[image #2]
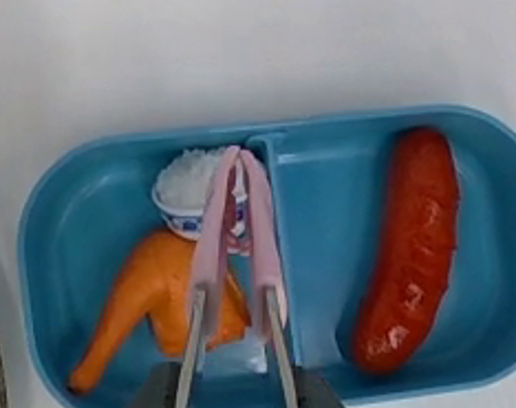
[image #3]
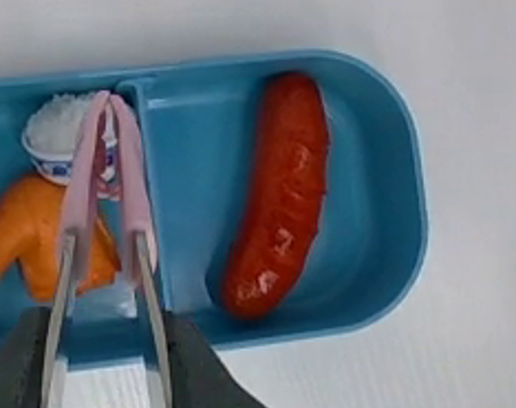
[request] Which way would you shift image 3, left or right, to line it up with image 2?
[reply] right
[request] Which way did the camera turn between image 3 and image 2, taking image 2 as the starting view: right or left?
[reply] right
